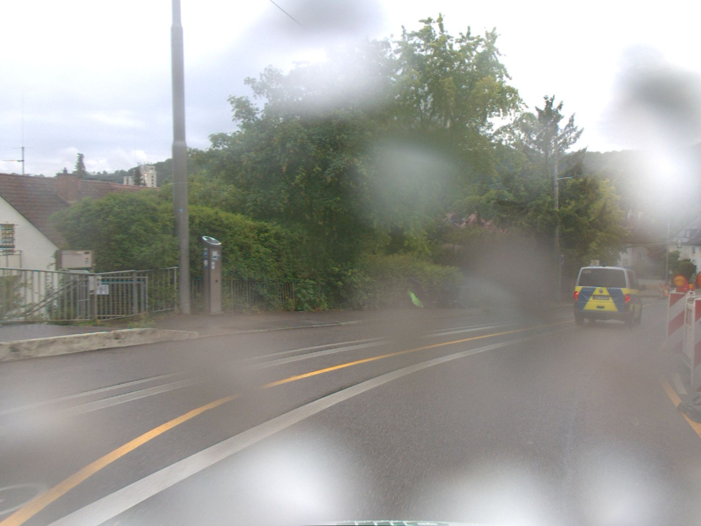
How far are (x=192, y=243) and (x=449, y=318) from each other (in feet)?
31.6

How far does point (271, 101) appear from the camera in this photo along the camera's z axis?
22394 mm

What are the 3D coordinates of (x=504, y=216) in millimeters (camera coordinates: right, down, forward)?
(11354, -3268, 52002)

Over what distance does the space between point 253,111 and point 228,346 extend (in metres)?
13.9

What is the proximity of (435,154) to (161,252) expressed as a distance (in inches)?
978

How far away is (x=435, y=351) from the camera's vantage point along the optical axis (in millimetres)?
12917

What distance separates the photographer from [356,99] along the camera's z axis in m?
21.9

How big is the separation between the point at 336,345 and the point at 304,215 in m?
9.70

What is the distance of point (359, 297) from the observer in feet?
78.5

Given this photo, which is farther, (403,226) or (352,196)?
(403,226)

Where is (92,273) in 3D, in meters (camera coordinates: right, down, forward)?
(-5.20, 0.20, 14.31)

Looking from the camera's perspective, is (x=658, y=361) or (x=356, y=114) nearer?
(x=658, y=361)

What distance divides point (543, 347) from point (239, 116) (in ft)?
48.5

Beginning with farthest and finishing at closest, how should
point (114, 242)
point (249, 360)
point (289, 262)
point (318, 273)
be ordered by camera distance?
point (318, 273) > point (289, 262) > point (114, 242) > point (249, 360)

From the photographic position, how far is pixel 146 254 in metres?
15.4

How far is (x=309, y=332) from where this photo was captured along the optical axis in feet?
50.6

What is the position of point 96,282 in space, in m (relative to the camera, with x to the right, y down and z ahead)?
(-5.16, 0.37, 14.41)

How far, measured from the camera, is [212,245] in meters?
16.7

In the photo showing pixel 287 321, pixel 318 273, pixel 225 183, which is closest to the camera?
pixel 287 321

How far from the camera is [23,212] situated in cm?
3530

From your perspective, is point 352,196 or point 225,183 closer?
point 352,196

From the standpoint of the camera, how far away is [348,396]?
26.5ft

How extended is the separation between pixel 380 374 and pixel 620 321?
49.5ft
